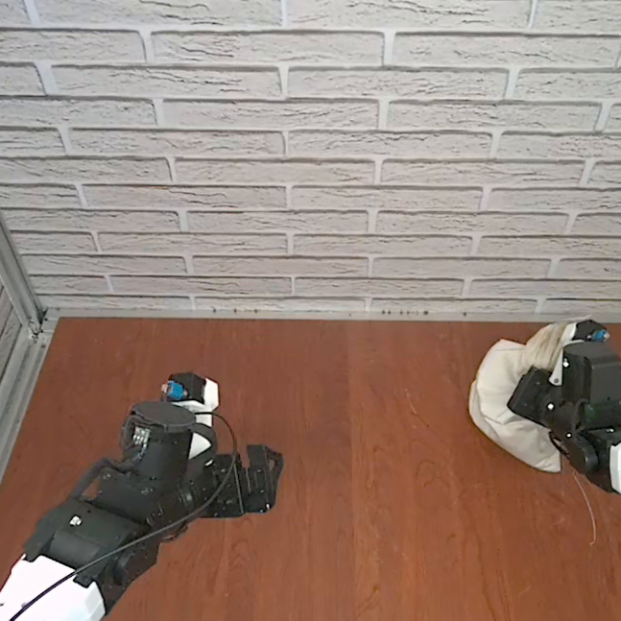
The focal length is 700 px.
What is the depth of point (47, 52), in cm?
91.0
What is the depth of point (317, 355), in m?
1.195
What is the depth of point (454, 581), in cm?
93.1
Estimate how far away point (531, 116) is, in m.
0.976
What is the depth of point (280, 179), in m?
1.044
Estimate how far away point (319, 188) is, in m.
1.068
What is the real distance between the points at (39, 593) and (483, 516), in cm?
65.3
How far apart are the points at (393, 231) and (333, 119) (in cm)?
22.4
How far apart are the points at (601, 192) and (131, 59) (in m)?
0.713
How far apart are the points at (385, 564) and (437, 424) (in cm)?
25.2
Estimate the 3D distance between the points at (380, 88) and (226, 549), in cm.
66.3
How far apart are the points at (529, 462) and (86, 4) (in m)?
0.848
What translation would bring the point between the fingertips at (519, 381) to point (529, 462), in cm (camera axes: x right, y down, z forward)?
2.3, 11.8, 3.2
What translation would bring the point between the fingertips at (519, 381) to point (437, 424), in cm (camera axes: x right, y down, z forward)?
-10.2, 6.7, 10.0
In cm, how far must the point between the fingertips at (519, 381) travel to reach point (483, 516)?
19.9
